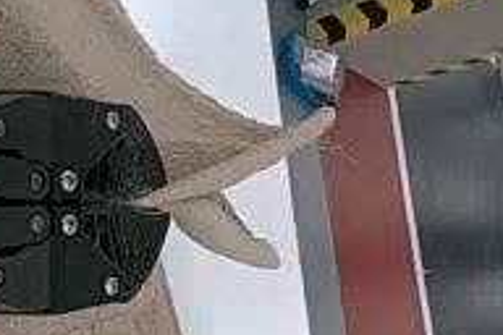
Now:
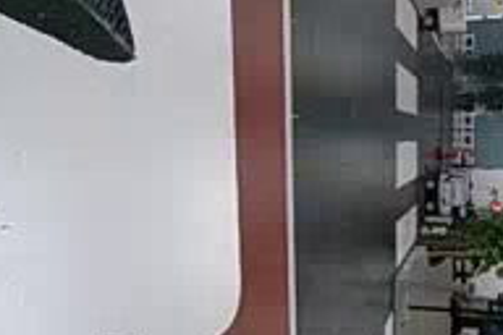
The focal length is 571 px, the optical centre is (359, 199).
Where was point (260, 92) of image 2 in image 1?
[387, 253]
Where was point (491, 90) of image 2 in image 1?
out of view
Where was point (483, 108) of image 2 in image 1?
out of view
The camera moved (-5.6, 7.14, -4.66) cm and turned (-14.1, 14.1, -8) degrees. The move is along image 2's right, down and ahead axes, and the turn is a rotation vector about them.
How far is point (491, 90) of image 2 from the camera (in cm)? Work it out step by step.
In image 1: out of view, so can't triangulate
Depth by eye ≈ 1294.8 cm
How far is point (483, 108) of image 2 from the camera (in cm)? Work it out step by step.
In image 1: out of view, so can't triangulate
Depth by eye ≈ 1305.9 cm
